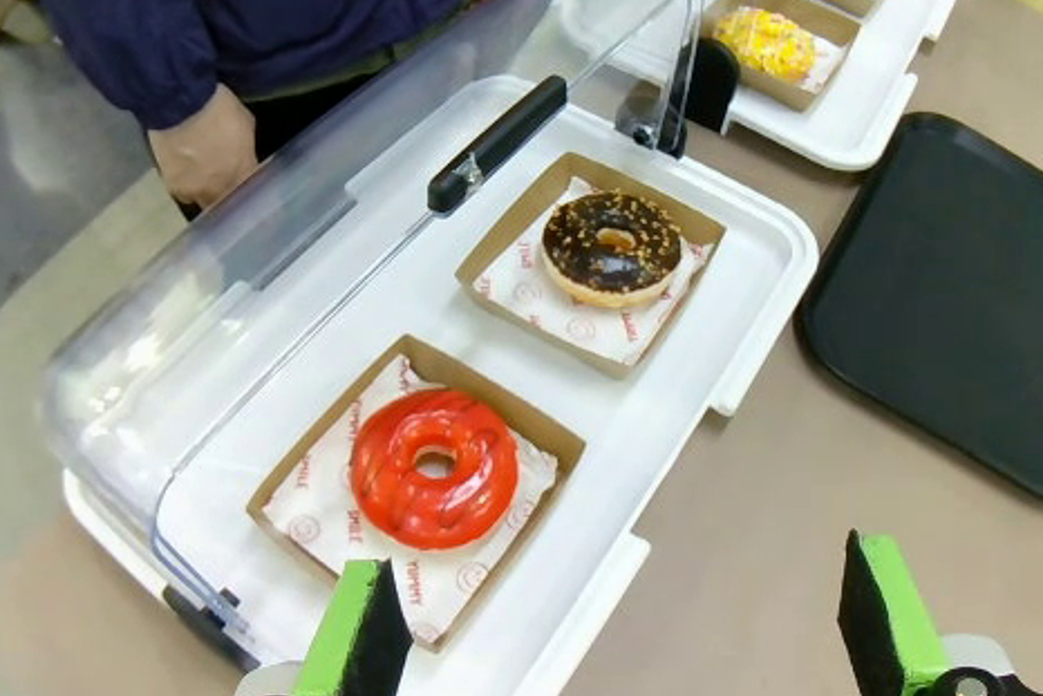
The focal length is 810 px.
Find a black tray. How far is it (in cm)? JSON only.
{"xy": [970, 294], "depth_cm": 58.5}
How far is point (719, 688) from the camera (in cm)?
40.2
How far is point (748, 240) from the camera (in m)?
0.578
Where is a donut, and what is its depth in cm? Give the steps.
Position in the image: (421, 511)
Edges: (350, 468), (515, 468)
Apparent size = 515 - 350 = 165 px
True size ≈ 8.9 cm
Depth = focal length · true size / apparent size = 810 · 8.9 / 165 = 43.7 cm
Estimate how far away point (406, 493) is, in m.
0.410
